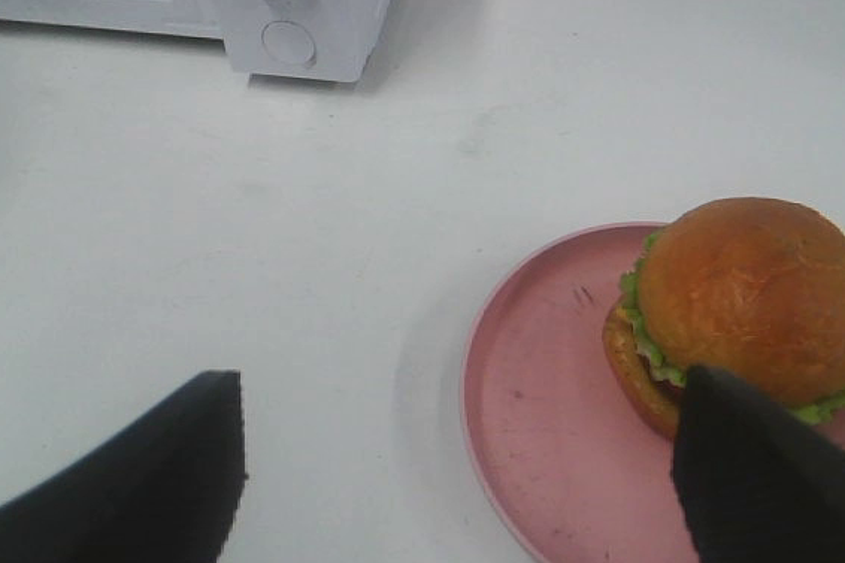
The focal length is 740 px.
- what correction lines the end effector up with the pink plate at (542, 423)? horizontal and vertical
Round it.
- right: 2in / down: 6in
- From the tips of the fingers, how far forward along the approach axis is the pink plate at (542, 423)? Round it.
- 8in
